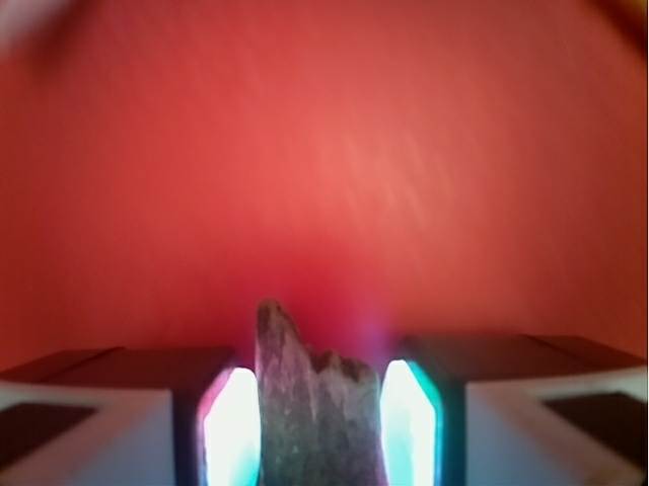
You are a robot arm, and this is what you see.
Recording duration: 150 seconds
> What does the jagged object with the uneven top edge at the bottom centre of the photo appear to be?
It appears to be a rough, greyish-brown fragment resembling a wood chip.
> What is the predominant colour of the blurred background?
Red
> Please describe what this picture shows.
The picture shows a jagged, greyish-brown fragment between the two brightly lit jaws of a gripper, in front of a blurred red background.
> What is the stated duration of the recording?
150 seconds
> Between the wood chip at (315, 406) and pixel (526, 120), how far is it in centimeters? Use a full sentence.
A straight line from pixel (526, 120) to the wood chip at (315, 406) would be 8 centimeters long.
